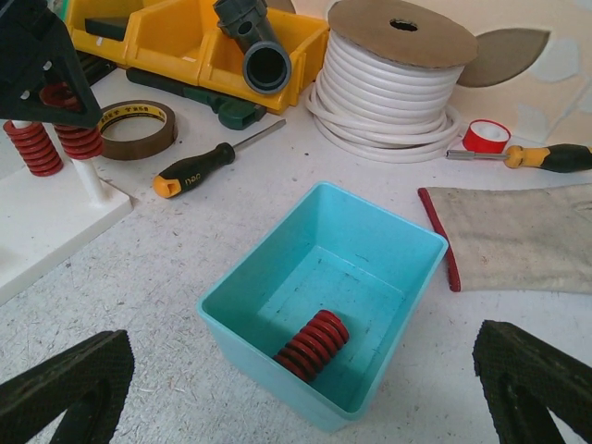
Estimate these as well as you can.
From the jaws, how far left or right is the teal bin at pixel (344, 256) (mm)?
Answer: right 41 millimeters
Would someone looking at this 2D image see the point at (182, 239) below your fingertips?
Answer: no
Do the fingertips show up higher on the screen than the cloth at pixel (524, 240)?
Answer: no
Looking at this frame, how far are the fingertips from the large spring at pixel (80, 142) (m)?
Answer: approx. 0.246 meters
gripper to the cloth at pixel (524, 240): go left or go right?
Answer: right
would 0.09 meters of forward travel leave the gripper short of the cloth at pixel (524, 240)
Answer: yes
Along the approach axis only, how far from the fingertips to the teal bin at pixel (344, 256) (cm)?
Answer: approx. 20.0 centimeters
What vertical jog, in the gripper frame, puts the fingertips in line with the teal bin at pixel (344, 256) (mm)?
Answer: down 100 millimeters
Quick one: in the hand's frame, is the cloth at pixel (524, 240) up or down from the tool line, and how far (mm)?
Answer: down 92 millimeters
